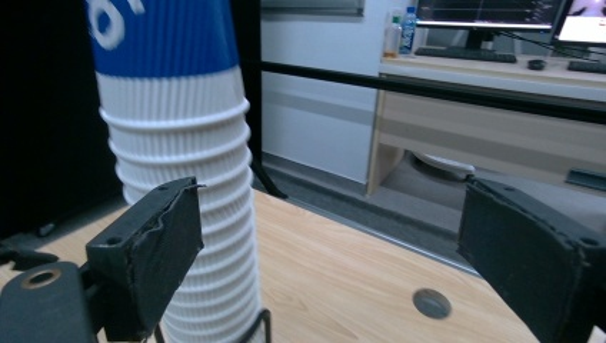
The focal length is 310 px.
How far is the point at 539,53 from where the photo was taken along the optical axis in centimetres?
155.6

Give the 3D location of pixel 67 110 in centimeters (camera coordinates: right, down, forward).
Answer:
(-99.2, -26.2, 130.5)

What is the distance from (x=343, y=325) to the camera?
383 mm

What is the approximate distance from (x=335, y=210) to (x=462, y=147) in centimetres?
66.8

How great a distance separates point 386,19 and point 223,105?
137.2cm

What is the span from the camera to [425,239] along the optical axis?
4.692 ft

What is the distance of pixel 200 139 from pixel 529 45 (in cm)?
196.0

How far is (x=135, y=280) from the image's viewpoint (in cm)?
6.2

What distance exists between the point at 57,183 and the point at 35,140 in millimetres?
216

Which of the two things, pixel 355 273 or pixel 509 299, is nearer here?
pixel 509 299

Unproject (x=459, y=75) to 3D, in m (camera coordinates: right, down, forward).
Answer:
(0.628, -0.387, 1.226)

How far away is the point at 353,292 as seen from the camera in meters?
0.427

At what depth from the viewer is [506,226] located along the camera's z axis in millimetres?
76

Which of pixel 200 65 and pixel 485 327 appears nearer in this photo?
pixel 200 65

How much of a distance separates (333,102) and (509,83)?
77.0 cm

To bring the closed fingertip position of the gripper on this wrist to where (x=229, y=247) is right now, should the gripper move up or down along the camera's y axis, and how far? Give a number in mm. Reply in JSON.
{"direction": "down", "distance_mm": 39}

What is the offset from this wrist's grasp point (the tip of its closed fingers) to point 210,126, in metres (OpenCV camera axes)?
(-0.054, -0.031, 0.042)

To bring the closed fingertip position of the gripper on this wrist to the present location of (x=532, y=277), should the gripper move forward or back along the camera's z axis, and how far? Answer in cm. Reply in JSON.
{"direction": "back", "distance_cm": 4.3}

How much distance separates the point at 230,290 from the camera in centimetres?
20.7

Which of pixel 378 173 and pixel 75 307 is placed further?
pixel 378 173

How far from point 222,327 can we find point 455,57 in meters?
1.575

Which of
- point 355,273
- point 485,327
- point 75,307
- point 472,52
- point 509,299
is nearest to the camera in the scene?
point 75,307

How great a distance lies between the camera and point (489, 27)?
1477 millimetres

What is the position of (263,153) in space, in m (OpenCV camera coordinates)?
(-0.249, -0.123, 2.041)

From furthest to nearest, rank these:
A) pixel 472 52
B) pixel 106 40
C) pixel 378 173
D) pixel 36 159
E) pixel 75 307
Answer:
1. pixel 378 173
2. pixel 472 52
3. pixel 36 159
4. pixel 106 40
5. pixel 75 307

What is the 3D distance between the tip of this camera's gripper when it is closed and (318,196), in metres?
1.622

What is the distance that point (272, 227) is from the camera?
54.9 cm
